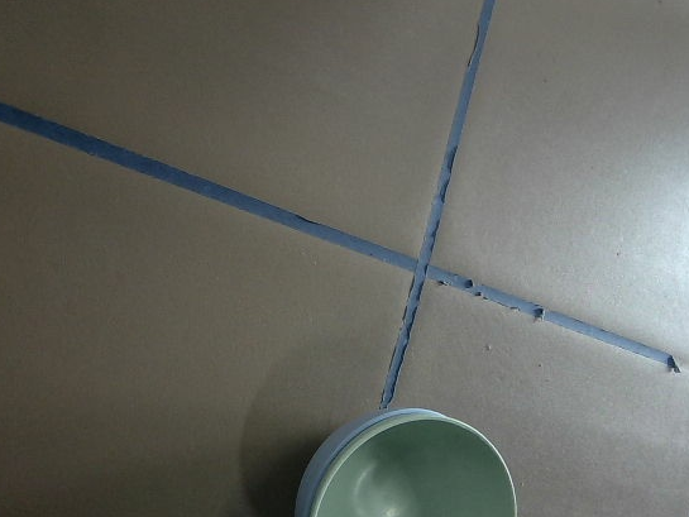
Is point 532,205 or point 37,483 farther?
point 532,205

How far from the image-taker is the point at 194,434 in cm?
35.8

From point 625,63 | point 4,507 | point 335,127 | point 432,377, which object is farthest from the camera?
point 625,63

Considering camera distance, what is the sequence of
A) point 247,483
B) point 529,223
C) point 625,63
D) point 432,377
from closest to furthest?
point 247,483, point 432,377, point 529,223, point 625,63

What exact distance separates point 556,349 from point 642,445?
0.494ft

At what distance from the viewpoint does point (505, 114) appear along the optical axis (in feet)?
1.546

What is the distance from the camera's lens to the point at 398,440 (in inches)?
15.47

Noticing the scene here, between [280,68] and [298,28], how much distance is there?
0.032m

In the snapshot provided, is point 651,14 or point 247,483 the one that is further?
point 651,14

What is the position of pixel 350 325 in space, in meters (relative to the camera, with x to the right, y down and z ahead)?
(0.004, 0.047, 0.409)

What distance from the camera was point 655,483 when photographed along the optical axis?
55.7cm

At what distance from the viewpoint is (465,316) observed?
45.3cm

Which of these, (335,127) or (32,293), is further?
(335,127)

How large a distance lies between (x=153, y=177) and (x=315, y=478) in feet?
0.663

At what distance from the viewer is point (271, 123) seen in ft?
1.256

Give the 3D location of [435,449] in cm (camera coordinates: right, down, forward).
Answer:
(6.1, 12.8, 39.2)

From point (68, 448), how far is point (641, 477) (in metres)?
0.497

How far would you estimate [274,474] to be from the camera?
0.382 metres

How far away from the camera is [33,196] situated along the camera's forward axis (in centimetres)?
32.1

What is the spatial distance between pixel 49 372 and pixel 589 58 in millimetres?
484

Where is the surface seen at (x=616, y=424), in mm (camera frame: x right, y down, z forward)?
(248, 151, 532)

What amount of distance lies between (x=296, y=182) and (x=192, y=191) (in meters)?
0.068

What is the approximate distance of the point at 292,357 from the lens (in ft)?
1.274
